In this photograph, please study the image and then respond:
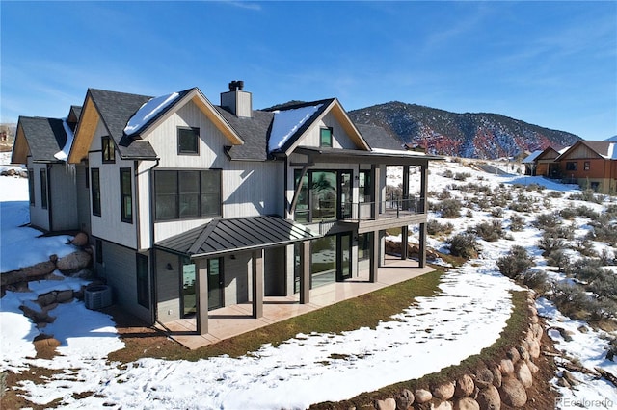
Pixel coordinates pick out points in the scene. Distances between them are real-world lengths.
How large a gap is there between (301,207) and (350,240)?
3.45m

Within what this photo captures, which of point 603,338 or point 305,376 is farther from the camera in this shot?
point 603,338

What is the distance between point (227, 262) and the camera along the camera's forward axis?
46.6ft

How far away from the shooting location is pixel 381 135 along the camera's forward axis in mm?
22766

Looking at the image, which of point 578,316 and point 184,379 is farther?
point 578,316

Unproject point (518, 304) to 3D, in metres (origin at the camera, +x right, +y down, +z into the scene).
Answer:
(8.10, 3.85, 14.77)

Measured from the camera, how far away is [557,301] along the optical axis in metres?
15.9

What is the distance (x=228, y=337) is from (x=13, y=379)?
5.26 m

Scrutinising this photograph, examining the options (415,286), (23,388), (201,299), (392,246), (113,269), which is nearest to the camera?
(23,388)

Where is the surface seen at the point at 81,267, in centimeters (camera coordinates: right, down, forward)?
(-913, 250, 1538)

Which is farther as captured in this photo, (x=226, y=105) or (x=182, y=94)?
(x=226, y=105)

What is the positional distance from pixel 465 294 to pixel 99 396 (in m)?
13.4

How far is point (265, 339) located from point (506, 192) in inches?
1472

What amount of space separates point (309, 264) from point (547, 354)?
852cm

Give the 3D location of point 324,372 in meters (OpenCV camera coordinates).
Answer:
(0.39, 4.09, 9.30)

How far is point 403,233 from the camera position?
21.8 meters

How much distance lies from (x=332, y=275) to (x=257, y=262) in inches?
213

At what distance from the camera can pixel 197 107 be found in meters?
13.3

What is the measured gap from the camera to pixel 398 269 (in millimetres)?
19781

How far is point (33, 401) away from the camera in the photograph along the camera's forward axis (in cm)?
827

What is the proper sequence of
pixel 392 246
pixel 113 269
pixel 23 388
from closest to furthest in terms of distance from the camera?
1. pixel 23 388
2. pixel 113 269
3. pixel 392 246

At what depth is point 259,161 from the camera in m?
14.9

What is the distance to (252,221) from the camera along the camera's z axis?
14500 mm
